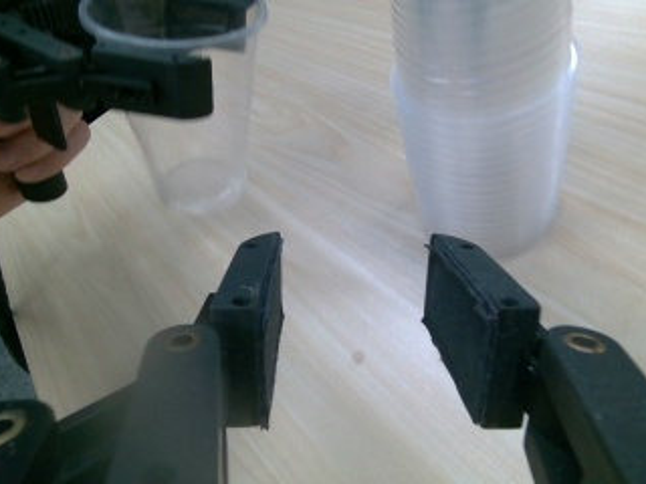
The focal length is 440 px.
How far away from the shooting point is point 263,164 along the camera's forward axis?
1.079ft

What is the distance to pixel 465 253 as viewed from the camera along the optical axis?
93 millimetres

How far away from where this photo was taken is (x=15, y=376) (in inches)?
48.01

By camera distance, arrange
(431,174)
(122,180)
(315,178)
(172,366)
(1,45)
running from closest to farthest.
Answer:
(172,366), (1,45), (431,174), (315,178), (122,180)

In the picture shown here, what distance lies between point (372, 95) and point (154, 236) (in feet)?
0.641

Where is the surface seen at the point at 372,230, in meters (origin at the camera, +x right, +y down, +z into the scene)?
(0.029, -0.007, 0.259)

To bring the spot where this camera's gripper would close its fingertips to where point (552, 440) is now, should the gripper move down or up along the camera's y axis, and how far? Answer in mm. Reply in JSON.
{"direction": "down", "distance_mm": 24}

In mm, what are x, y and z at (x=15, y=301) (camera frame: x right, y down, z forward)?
(-231, 45, 324)

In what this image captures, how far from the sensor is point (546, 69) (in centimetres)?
15.0

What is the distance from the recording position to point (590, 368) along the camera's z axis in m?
0.063

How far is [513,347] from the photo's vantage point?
0.074m

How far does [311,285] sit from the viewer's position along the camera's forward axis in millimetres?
249

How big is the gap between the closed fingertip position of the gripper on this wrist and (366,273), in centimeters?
13.2

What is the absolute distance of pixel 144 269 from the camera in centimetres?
30.1

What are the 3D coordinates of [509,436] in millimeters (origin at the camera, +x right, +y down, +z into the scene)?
(75, 78, 176)

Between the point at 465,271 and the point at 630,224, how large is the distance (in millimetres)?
176

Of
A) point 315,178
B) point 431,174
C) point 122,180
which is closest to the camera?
point 431,174

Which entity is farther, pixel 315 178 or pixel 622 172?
pixel 315 178

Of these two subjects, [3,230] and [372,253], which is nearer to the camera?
[372,253]

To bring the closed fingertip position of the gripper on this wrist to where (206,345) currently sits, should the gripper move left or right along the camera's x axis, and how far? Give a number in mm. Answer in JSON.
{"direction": "left", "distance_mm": 25}

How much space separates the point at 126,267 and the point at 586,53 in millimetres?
346

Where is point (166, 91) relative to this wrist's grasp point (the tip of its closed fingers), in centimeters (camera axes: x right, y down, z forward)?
(-6.3, -6.0, 4.3)

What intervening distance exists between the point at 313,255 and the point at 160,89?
13.5cm

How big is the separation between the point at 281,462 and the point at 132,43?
182 mm

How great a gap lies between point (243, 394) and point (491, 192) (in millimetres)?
146

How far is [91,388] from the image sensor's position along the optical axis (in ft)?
0.831

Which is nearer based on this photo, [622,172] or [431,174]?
[431,174]
